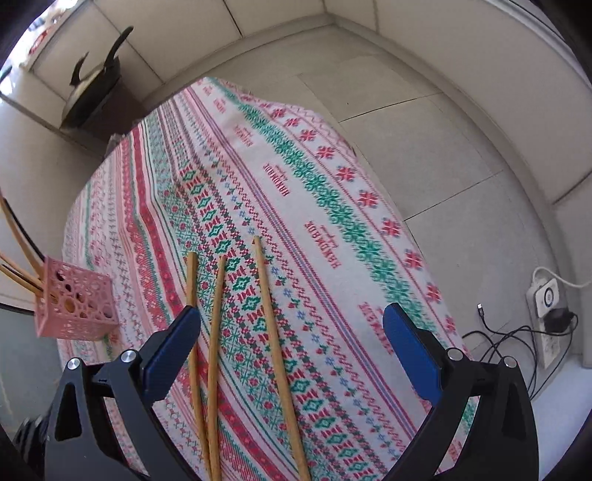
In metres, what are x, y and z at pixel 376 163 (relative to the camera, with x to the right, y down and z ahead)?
(0.188, -0.179, 0.461)

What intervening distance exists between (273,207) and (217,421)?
19.4 centimetres

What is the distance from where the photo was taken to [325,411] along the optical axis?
13.0cm

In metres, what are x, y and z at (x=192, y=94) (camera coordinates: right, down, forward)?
(-0.158, -0.239, 0.279)

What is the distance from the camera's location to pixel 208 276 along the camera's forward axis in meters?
0.184

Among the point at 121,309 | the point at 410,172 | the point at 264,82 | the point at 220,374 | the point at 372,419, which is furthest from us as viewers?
the point at 264,82

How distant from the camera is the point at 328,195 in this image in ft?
0.573

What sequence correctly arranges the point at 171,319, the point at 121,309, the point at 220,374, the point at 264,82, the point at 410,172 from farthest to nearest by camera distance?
1. the point at 264,82
2. the point at 410,172
3. the point at 121,309
4. the point at 171,319
5. the point at 220,374

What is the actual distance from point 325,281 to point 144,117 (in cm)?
97.8

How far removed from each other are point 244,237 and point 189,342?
104 mm

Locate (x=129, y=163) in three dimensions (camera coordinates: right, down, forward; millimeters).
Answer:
(-248, -124, 267)

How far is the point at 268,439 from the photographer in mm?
132

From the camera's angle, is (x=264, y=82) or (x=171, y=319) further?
(x=264, y=82)

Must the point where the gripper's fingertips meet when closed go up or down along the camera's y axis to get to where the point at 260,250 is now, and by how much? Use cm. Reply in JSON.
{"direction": "up", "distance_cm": 3.2}

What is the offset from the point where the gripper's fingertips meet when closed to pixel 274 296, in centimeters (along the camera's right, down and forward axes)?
(-1.4, 0.2, 3.5)

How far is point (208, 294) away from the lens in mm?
180

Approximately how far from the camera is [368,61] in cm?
56.7

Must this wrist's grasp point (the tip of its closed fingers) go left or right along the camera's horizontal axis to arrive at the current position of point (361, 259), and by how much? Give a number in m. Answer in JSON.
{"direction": "right", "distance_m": 0.047}

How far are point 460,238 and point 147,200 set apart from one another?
528mm

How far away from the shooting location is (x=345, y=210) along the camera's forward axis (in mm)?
169

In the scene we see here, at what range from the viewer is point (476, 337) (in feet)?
1.012

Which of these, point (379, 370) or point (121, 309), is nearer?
point (379, 370)

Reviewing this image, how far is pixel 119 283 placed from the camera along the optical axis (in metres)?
0.216

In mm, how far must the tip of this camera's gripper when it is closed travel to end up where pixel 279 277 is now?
41

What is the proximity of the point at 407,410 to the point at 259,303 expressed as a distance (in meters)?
0.138

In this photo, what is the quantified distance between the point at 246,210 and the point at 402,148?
0.440 meters

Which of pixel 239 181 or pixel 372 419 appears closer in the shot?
pixel 372 419
